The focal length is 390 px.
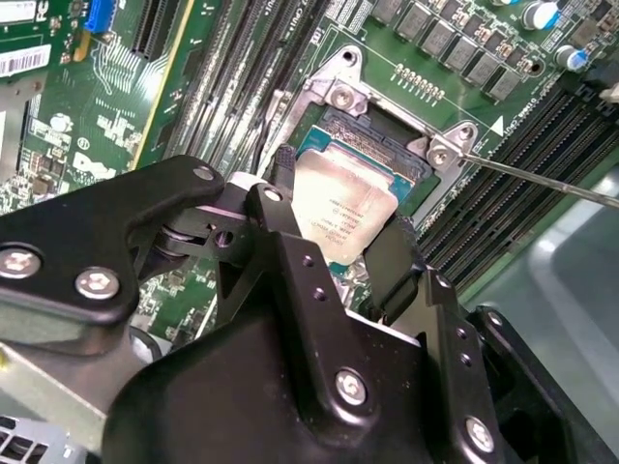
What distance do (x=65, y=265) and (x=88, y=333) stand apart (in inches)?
0.47

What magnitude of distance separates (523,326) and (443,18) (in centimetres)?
13.0

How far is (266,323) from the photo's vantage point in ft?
0.242

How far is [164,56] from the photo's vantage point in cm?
14.7

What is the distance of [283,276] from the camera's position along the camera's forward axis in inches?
3.09

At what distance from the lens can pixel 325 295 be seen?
0.258 ft

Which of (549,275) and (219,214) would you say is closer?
(219,214)

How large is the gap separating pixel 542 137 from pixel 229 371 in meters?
0.153

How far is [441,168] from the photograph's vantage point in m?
0.159

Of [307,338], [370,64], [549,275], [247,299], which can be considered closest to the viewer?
[307,338]

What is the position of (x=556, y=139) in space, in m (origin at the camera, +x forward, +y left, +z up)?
(0.151, -0.099, 0.036)

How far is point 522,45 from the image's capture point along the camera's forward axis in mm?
137

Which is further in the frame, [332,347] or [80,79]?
[80,79]

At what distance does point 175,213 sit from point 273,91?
0.256 ft

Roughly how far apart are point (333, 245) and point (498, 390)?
0.257ft

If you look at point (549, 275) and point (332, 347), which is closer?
point (332, 347)

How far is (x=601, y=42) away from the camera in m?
0.135

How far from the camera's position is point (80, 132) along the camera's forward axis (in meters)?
0.165

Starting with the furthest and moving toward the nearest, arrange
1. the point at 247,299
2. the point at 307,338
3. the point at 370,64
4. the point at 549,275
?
the point at 549,275 → the point at 370,64 → the point at 247,299 → the point at 307,338

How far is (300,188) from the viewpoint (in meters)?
0.144

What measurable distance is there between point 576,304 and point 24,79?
0.701 feet

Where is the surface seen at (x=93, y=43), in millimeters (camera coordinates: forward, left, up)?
(145, 82, 72)

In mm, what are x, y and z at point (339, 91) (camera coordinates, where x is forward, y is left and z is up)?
(143, -12, 52)
